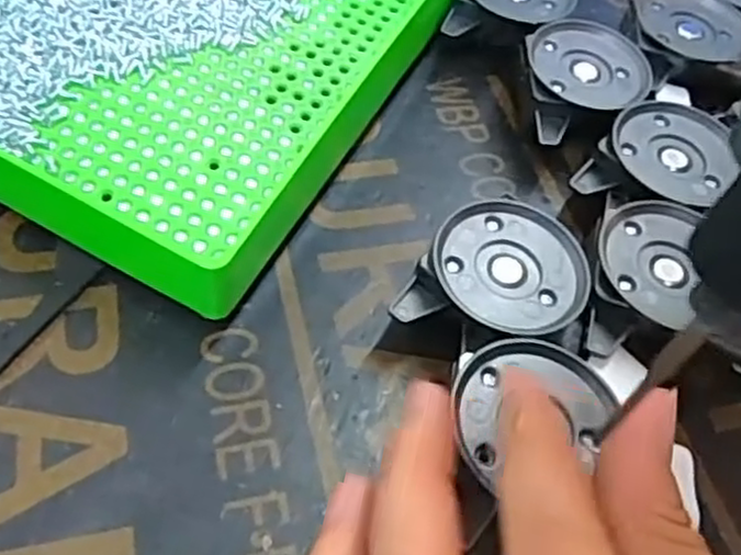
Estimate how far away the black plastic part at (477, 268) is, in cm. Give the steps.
Edges: (393, 302), (588, 301)
Actual span ~ 5.7 cm
Span in pixels = sqrt((588 - 393)**2 + (302 - 301)**2) = 195 px
Focal length ~ 770 px
Depth = focal length * actual span / span in pixels = 770 * 5.7 / 195 = 22.5 cm
